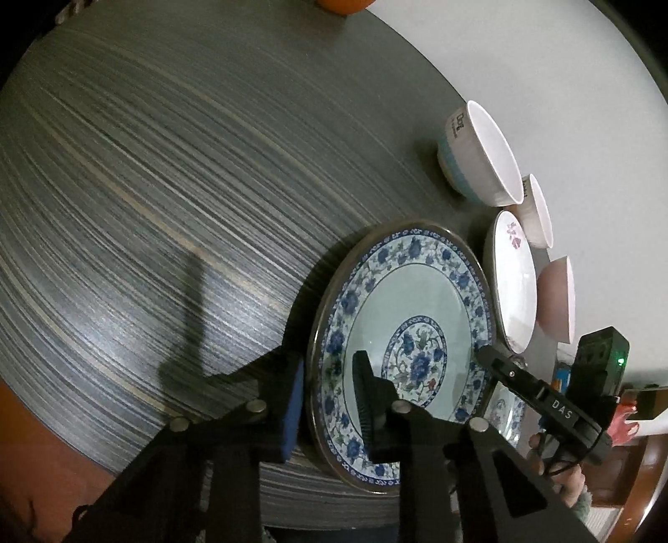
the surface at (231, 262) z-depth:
12.3 centimeters
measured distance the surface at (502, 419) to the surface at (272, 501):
30.8 centimeters
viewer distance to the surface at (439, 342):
18.8 centimeters
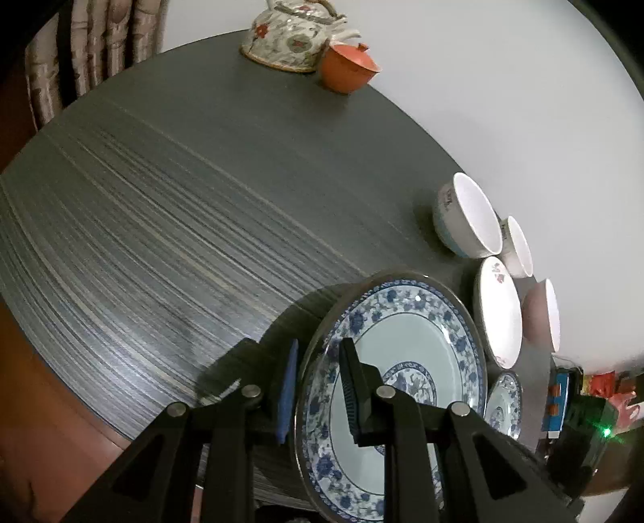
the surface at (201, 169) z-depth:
18.4 centimeters
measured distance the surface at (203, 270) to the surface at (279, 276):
5.7 centimeters
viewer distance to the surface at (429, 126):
45.7 centimeters
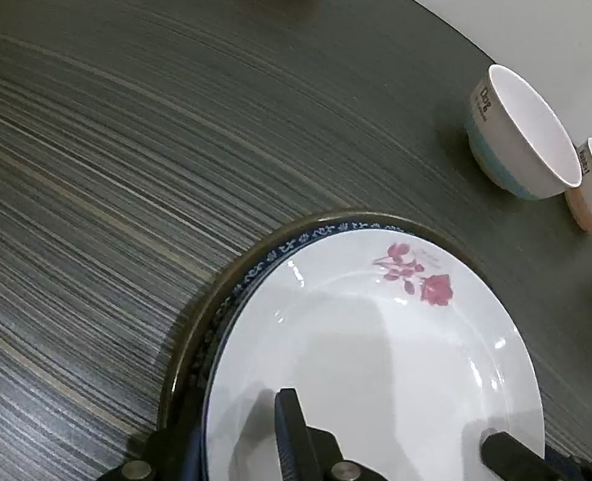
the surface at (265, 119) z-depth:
22.4 centimeters
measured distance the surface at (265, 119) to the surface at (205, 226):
8.7 centimeters
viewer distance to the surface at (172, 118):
19.8 centimeters
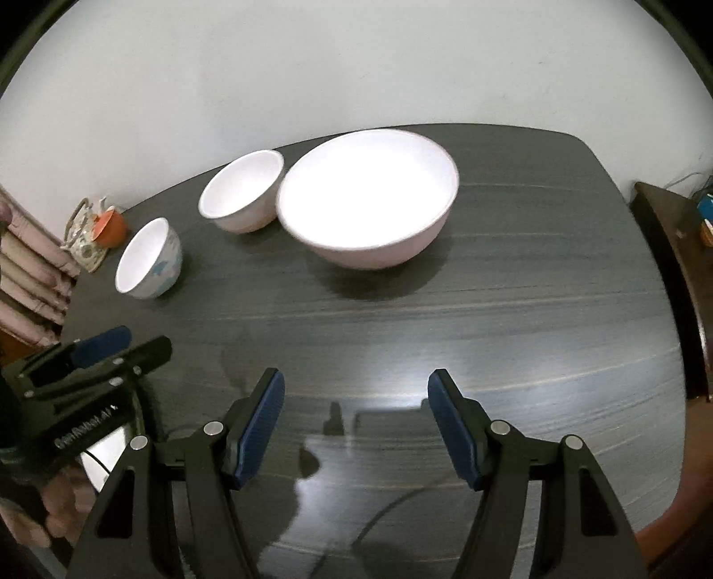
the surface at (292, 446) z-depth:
20.8 centimeters
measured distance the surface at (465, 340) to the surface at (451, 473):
11.3 centimeters
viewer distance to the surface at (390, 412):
20.7 centimeters
